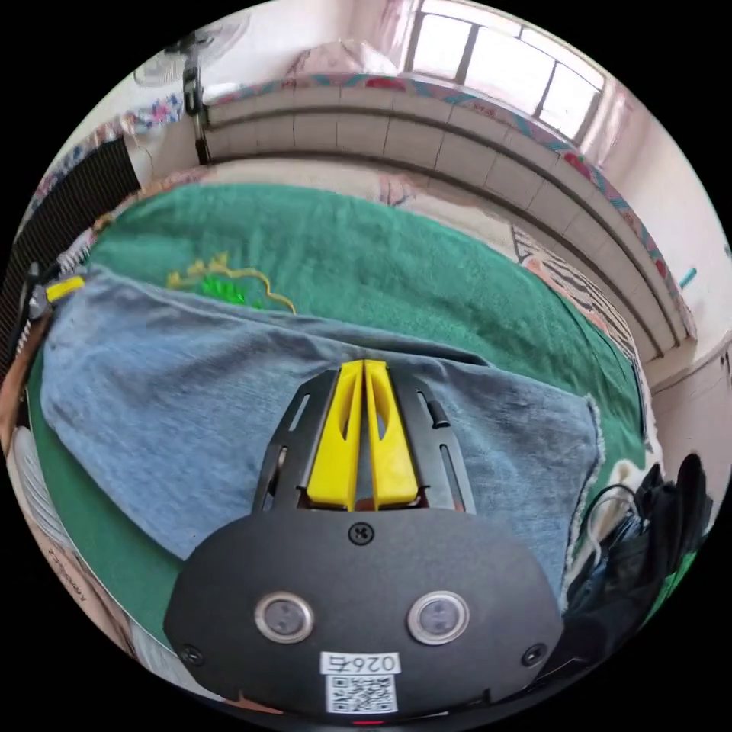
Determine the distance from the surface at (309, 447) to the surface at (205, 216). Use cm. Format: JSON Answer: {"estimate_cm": 46.0}
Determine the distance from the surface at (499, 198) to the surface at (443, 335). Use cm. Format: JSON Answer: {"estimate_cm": 102.8}
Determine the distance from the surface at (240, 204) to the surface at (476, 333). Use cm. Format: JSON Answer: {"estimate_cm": 43.7}
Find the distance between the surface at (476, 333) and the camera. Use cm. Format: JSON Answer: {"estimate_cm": 23.0}
